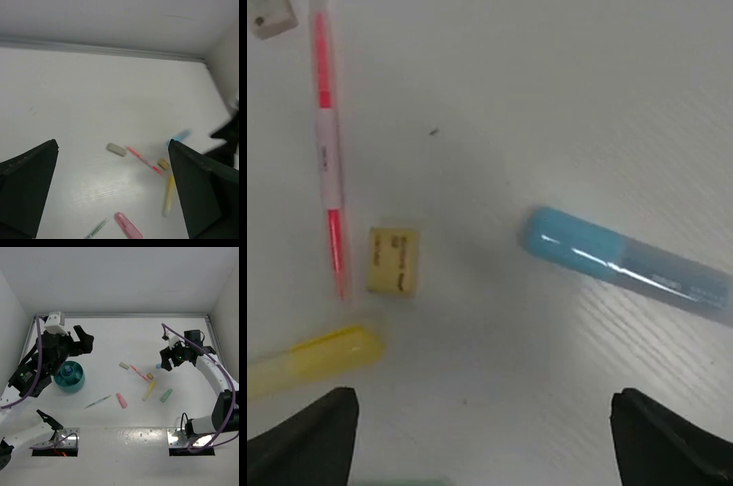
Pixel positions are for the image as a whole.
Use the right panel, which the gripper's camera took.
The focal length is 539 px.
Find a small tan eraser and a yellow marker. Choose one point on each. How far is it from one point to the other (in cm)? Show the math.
Small tan eraser: at (392, 261), depth ≈ 26.1 cm
Yellow marker: at (287, 368), depth ≈ 27.4 cm
Difference across the image ≈ 7.7 cm
Depth difference = 27.4 - 26.1 = 1.3 cm
Distance = sqrt(difference across the image^2 + depth difference^2) = sqrt(7.7^2 + 1.3^2) = 7.8 cm
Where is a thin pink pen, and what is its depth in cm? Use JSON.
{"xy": [329, 153], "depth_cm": 26.6}
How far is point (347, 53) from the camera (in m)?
0.260
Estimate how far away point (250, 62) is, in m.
0.263
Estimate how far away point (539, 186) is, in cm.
26.3
